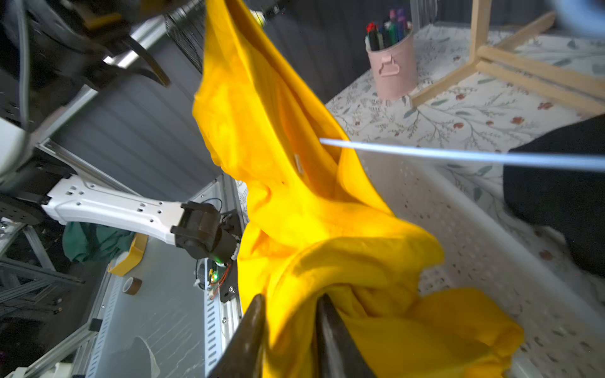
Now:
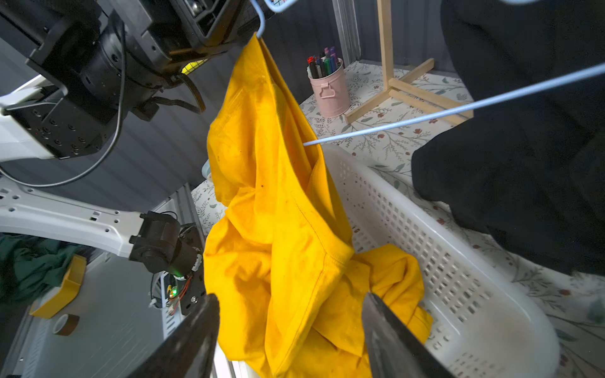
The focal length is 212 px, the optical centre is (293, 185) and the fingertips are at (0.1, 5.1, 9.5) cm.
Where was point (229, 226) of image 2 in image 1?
[260, 227]
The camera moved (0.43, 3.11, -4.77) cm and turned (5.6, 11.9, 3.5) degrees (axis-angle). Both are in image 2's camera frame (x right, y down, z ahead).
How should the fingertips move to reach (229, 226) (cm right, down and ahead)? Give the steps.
Same point in image 1: (260, 227)
Lens distortion: small
Corrected for the turn = (260, 227) rotated by (-5.6, -11.9, -3.5) degrees = (215, 256)
Shift in y = 256 - 226 = 30 px
Pixels from centre = 256 - 185 = 71 px
Depth = (focal length × move down - pixels from centre × move ahead) / shift = (212 × 3.11 - 71 × (-4.77)) / 30 = (659.32 - (-338.67)) / 30 = 997.99 / 30 = 33.3 cm
Right of the camera ≈ -10.1 cm
Down from the camera ≈ 6.0 cm
From the fingertips = (right, down, depth) - fingertips = (-10.1, 6.0, 33.3) - (0.1, 5.1, 9.5) = (-10.2, 0.9, 23.8) cm
Is that point where the fingertips would close? no
